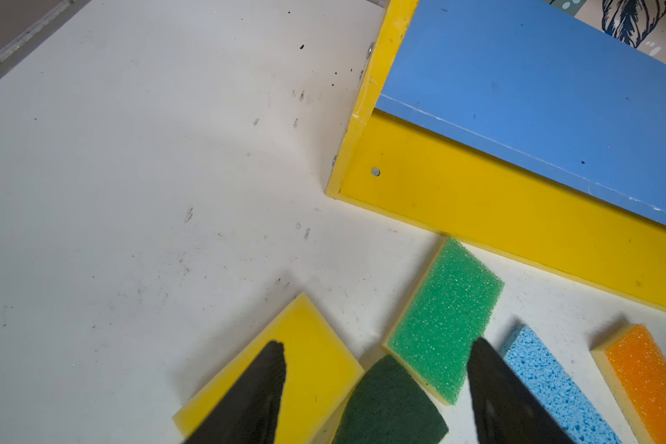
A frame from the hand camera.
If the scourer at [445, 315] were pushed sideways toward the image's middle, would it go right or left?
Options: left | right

left

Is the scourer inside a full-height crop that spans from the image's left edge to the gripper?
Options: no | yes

no

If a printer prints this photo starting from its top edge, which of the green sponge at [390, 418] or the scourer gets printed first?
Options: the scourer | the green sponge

the scourer

